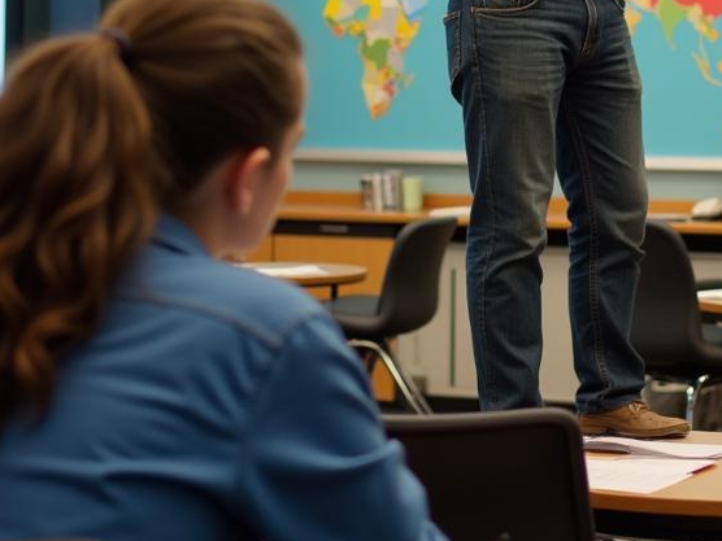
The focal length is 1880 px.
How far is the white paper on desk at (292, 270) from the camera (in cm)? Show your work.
Edge pixels: (249, 268), (323, 269)
Physical span ≈ 25.2 cm
Apparent span = √((323 − 249)² + (269 − 268)²) = 74 px
Distance from the camera = focal length × physical span ÷ apparent span = 1880 × 25.2 ÷ 74 = 640.2 cm
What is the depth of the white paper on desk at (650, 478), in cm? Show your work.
Edge pixels: (586, 461), (712, 467)
Physical span ≈ 17.8 cm
Apparent span = √((712 − 586)² + (467 − 461)²) = 126 px
Distance from the camera = focal length × physical span ÷ apparent span = 1880 × 17.8 ÷ 126 = 265.6 cm
